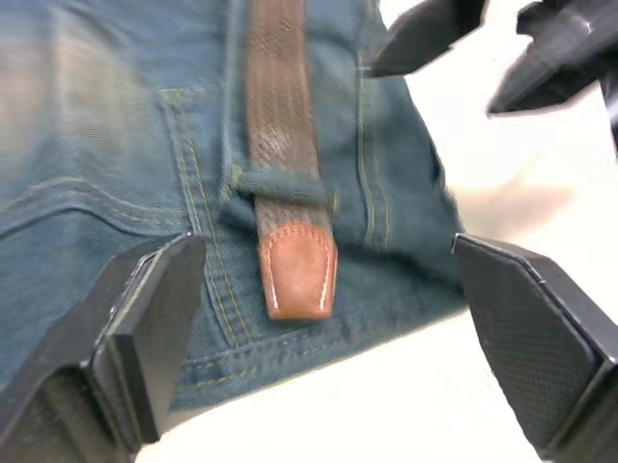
Operator: What distance is the surface at 348,116 from the camera at (centimetres)? Roughly is fine.
Robot: 25 cm
Operator: i need the depth for the surface at 301,367
Use centimetres. Roughly is fine.
Robot: 16 cm
Operator: 20 cm — is the surface at 397,110 closer than that to the camera?
Robot: nope
Operator: When you look at this picture and think about how far things are from the camera, which would you say is nearer, the surface at 514,217 or the surface at 38,143?
Robot: the surface at 38,143
Operator: For this image, determine the depth of the surface at 218,408. Use centimetres. Roughly is fine.
Robot: 15 cm
